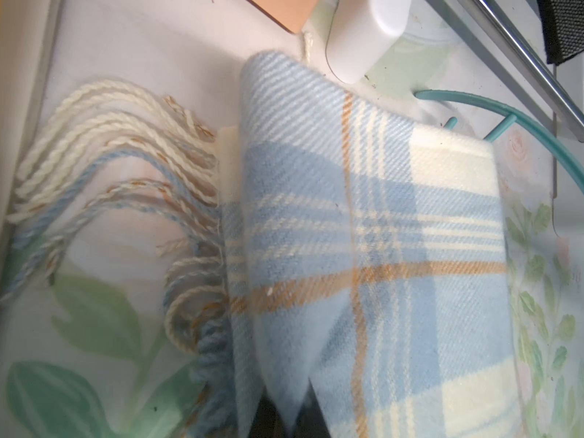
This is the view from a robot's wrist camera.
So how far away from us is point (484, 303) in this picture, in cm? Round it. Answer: Estimated at 13 centimeters.
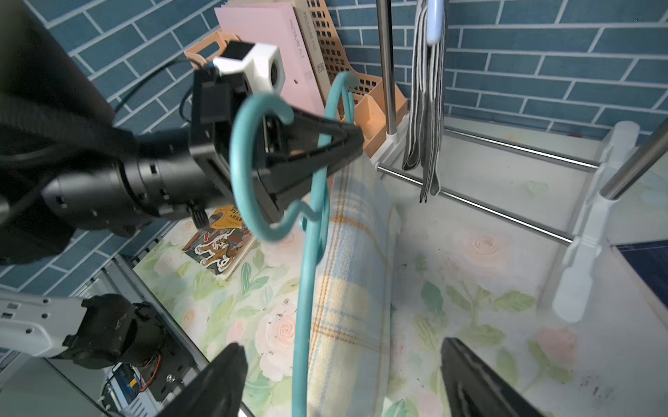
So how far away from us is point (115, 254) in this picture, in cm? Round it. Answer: Estimated at 60 centimeters.
